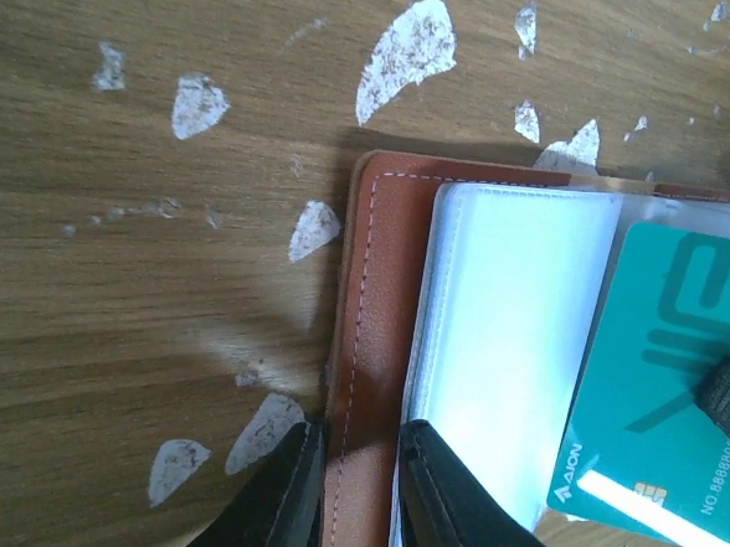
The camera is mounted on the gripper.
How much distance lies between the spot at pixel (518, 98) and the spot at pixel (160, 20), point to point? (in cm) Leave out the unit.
7.3
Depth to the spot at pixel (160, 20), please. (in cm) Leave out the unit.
6.4
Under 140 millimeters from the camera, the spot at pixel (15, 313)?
Yes.
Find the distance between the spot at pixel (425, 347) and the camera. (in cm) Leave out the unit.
9.5
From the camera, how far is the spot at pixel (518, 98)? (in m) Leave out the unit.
0.105
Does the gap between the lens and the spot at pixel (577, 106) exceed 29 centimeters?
No.
